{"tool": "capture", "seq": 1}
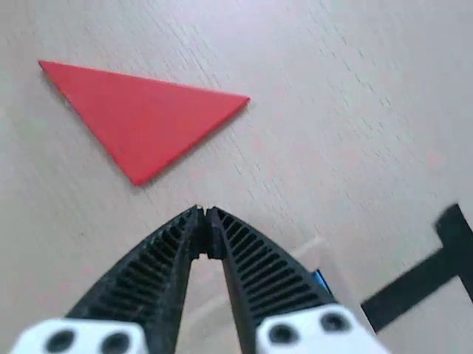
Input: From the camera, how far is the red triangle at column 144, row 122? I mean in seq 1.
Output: 6.4 inches
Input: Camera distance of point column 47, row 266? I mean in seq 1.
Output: 6.2 inches
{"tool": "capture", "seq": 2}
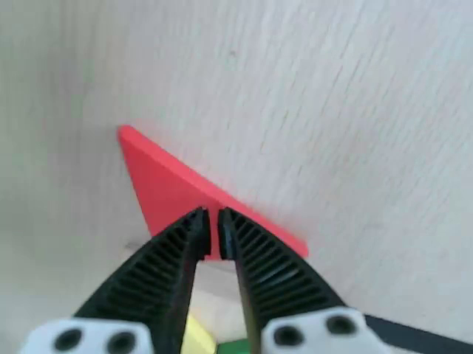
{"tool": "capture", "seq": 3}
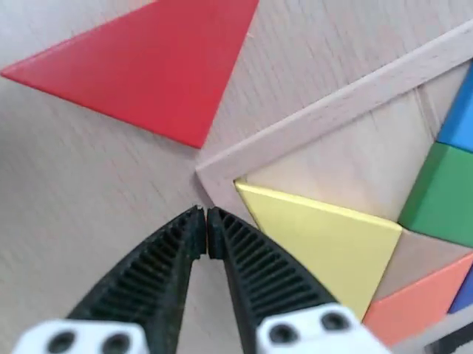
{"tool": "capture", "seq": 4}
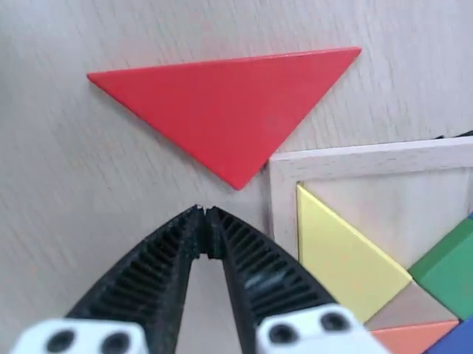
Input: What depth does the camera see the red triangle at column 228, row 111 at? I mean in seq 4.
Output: 4.8 inches
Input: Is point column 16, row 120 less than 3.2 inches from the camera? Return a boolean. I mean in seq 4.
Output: false
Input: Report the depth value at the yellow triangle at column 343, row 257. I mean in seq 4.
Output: 5.6 inches
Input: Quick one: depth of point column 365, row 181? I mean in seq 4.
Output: 5.3 inches
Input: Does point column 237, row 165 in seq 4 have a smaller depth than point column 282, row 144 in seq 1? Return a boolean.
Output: true
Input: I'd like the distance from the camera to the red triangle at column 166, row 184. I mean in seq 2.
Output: 5.5 inches
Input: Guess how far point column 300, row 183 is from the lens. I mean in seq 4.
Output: 5.2 inches
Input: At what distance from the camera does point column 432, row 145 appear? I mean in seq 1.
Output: 7.2 inches
